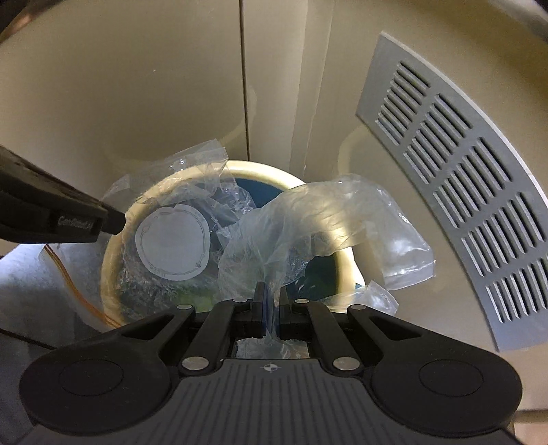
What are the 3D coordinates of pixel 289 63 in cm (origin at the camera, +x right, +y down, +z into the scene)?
(1.6, -15.2, 20.1)

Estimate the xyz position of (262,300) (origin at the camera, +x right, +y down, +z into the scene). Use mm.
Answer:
(-4, 30, 105)

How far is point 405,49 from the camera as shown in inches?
4.74

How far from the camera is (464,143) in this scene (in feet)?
0.384

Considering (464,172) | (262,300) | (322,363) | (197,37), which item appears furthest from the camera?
(197,37)

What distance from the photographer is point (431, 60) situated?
108 millimetres

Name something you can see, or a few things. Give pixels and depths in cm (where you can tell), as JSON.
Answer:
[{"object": "pale beige floor", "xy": [172, 85]}, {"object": "grey slotted vent grille", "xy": [455, 191], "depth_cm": 14.0}]

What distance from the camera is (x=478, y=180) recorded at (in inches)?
4.61

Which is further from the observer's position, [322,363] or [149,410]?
[322,363]

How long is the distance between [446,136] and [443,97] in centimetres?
2.6

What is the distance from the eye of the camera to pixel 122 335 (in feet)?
0.211

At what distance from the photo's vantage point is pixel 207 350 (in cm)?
6.2

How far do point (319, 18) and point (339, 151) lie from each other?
13.9 cm

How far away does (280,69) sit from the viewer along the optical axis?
20.4cm

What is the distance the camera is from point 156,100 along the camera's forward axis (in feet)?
0.602

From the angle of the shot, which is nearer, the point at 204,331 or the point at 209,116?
the point at 204,331

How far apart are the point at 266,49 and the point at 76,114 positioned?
17.1 cm

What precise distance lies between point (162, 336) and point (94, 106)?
0.197 m
